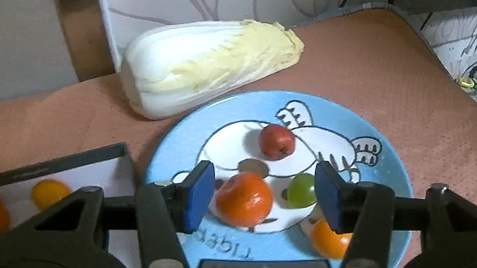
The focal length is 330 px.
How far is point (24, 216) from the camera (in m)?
0.209
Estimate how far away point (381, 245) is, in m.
0.068
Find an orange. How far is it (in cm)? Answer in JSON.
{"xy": [244, 200], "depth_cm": 21.6}
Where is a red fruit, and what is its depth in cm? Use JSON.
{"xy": [277, 142], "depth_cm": 26.6}
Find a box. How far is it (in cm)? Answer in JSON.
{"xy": [108, 168], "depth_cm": 24.1}
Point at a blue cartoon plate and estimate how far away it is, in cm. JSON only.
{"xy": [222, 131], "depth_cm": 28.9}
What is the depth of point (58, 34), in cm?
34.2
